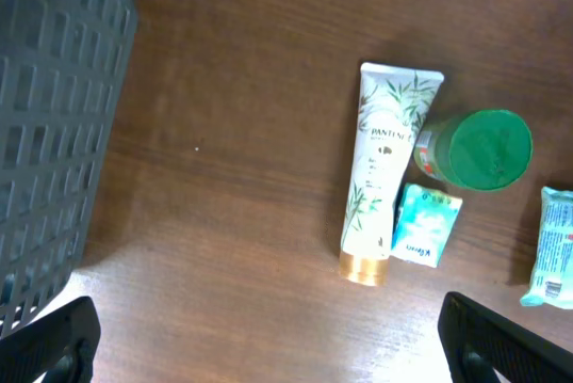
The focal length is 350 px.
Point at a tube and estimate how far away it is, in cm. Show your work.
Pixel: (399, 90)
Edge pixels: (374, 285), (403, 68)
Apparent size = sqrt((403 - 374)**2 + (285 - 68)**2) = 219 px
Real size ~ 21.1 cm
Depth = focal length * real size / apparent size = 350 * 21.1 / 219 = 33.7 cm
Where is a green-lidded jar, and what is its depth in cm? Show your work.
Pixel: (473, 153)
Edge pixels: (472, 112), (472, 189)
Apparent size = 189 - 112 = 77 px
Real size ~ 6.1 cm
Depth = focal length * real size / apparent size = 350 * 6.1 / 77 = 27.7 cm
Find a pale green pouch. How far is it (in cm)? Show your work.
Pixel: (430, 208)
Edge pixels: (415, 262), (434, 190)
Apparent size = sqrt((434 - 415)**2 + (262 - 190)**2) = 74 px
Real size ~ 7.5 cm
Depth = focal length * real size / apparent size = 350 * 7.5 / 74 = 35.5 cm
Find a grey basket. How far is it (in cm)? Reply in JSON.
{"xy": [30, 53], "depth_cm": 19.6}
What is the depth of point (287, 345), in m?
0.397
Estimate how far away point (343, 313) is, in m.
0.389
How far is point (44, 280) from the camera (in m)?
0.308
